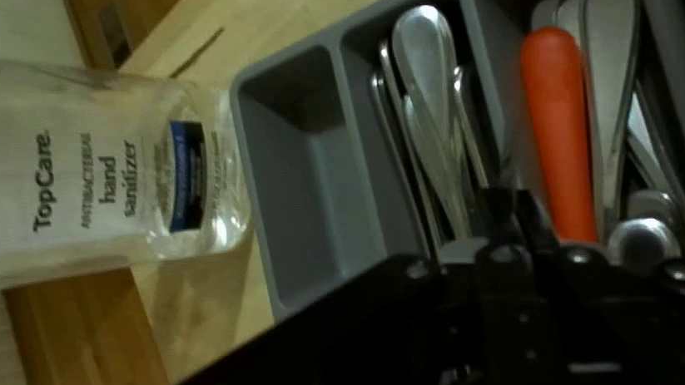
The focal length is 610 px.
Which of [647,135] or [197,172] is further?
[197,172]

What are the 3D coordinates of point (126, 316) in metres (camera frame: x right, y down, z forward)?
(-0.671, 0.385, 1.988)

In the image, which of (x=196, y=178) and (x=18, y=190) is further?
(x=196, y=178)

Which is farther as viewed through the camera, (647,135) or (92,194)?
(92,194)

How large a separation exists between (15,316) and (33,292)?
0.567ft

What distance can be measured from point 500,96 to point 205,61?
0.216m

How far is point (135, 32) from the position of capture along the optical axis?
1925 mm

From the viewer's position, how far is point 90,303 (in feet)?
6.931

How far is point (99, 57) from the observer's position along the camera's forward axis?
2.052 m

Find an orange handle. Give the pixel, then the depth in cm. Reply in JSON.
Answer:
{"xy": [558, 125], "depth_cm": 22.6}

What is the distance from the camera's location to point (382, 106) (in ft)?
0.869

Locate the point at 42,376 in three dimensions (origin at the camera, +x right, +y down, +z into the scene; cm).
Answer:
(-107.0, 65.7, 231.7)

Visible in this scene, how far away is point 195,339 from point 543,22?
28.4 centimetres

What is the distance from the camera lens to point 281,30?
34.1cm

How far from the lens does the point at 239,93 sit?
11.90 inches

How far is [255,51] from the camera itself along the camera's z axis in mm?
353

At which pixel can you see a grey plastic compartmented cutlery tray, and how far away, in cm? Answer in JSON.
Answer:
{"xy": [321, 212], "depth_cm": 32.1}

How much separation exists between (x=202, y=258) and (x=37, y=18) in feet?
6.489

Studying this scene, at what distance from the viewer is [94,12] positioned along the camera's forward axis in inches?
81.24
